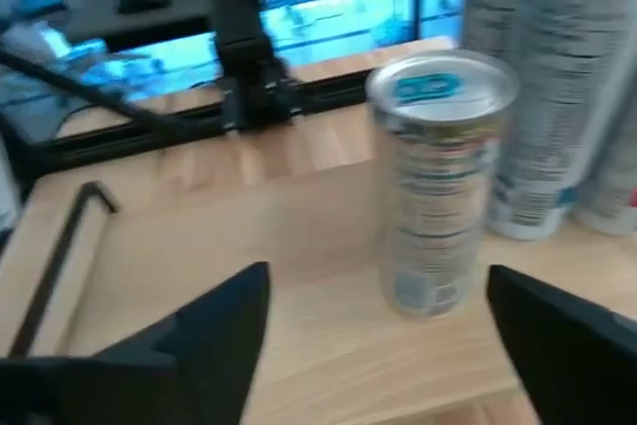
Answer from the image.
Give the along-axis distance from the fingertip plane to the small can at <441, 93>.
2.0 inches.
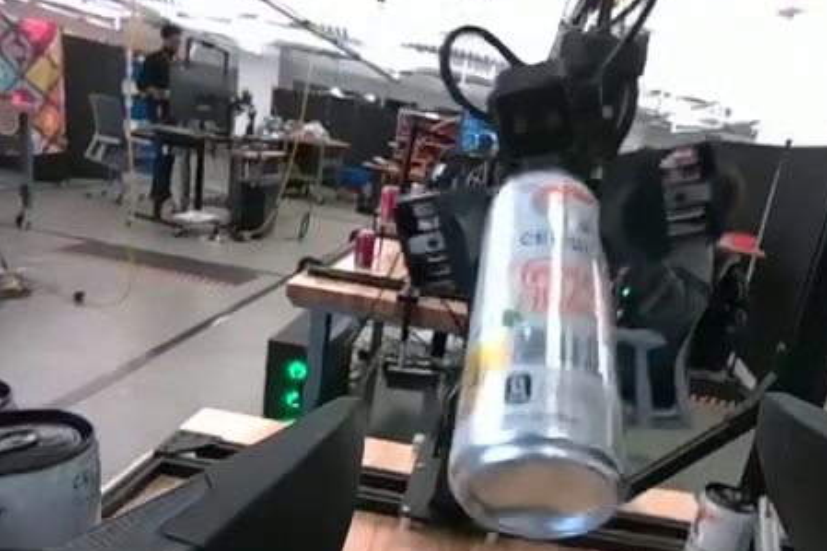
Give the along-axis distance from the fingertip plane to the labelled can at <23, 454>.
4.0 inches.
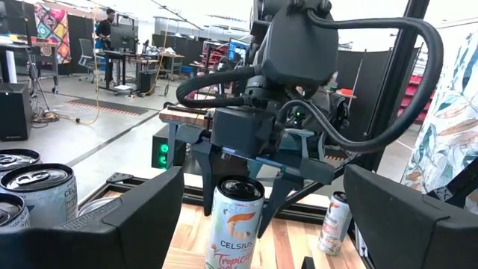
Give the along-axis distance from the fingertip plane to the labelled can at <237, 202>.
4.6 inches.
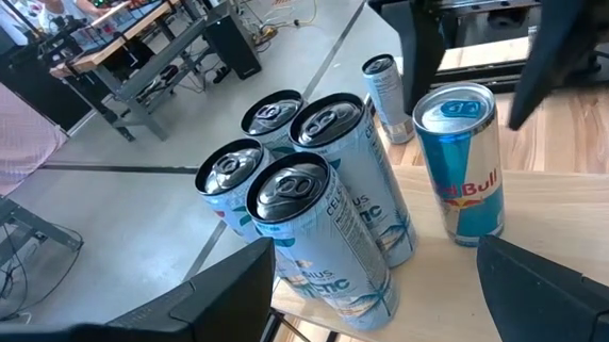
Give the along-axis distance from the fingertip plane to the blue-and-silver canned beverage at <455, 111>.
5.3 inches.
